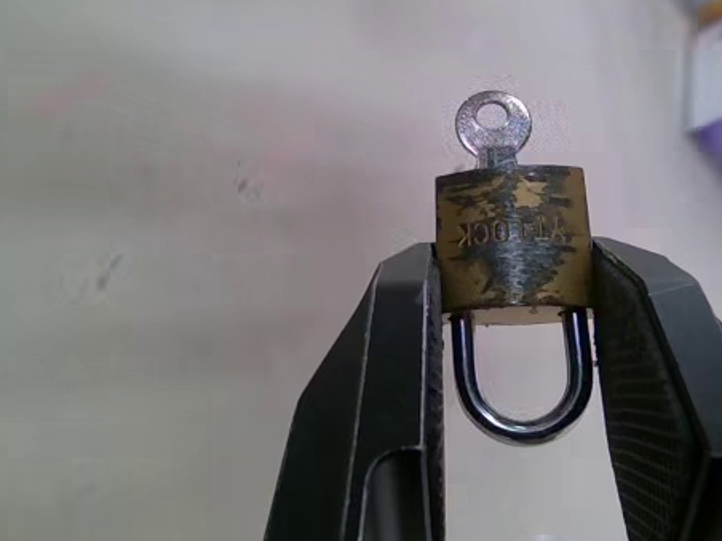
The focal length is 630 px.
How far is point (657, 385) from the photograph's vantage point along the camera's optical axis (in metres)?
0.065

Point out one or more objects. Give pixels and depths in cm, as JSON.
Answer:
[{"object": "key", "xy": [489, 131], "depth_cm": 10.3}, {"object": "small brass padlock", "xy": [511, 257], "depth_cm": 9.0}]

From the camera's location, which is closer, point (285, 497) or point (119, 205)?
point (285, 497)

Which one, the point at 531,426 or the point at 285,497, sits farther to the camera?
the point at 531,426

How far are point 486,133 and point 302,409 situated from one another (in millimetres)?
58

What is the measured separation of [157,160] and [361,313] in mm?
88

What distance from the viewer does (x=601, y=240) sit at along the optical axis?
92 millimetres

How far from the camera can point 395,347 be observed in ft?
0.231

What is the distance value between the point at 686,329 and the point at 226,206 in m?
0.112

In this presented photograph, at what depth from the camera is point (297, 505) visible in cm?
5.9

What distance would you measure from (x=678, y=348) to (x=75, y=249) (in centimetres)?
11.2

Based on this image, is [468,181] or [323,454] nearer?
[323,454]

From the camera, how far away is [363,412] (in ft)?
0.212

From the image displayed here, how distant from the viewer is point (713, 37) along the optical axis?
370 mm

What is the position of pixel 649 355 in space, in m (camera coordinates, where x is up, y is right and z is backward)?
(-0.009, 0.031, -0.067)

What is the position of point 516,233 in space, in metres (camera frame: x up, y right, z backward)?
(0.005, 0.023, -0.091)

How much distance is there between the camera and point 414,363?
6.8cm

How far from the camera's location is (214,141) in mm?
155
